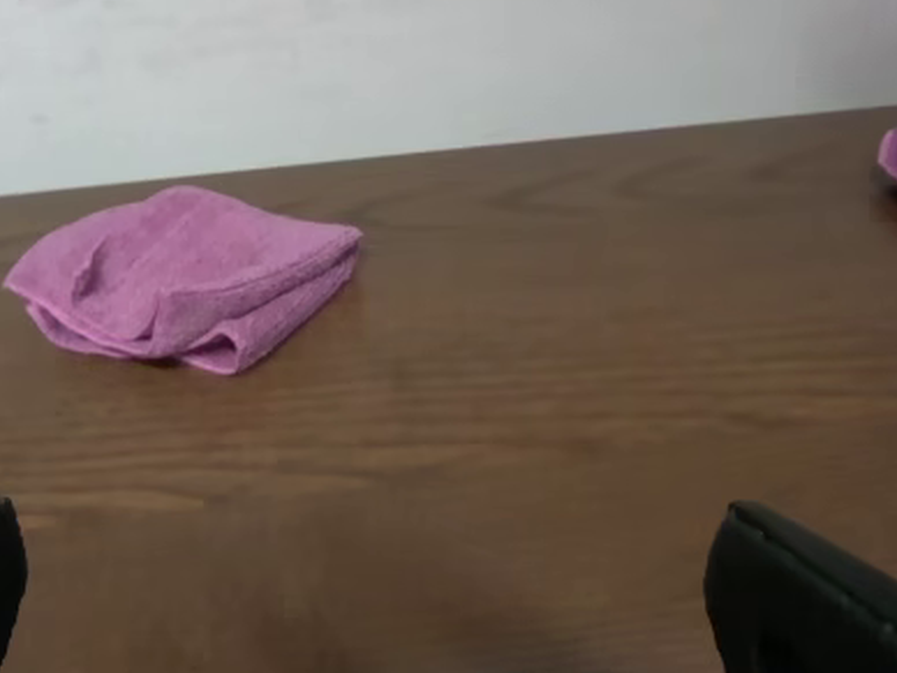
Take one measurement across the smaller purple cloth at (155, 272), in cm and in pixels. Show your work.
True size ≈ 18.0 cm
Edge pixels: (26, 253), (328, 299)
Size in pixels = √((328 − 26)² + (299 − 253)²) = 305 px
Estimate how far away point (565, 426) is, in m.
0.350
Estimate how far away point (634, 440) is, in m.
0.340
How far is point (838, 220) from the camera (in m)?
0.497
